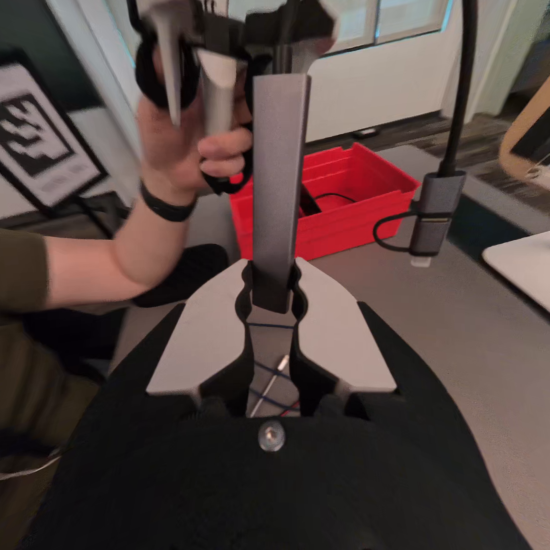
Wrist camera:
Between the spot at (254, 259) and the spot at (324, 373), the one more in the foreground is the spot at (324, 373).
A straight line from the spot at (223, 272) to the spot at (254, 259) would be 1.8 cm long.
In camera coordinates, the spot at (408, 304) has a depth of 33.0 cm.
From the lens, the spot at (295, 333) is about 8.0 cm away.
The depth of the spot at (20, 76) is 55.0 cm.
Looking through the camera, the spot at (223, 272) is about 11.4 cm away.
The Euclidean distance from the spot at (324, 373) to the spot at (408, 304) measures 31.7 cm.
The distance of the spot at (295, 333) from the spot at (20, 76) is about 91.8 cm.
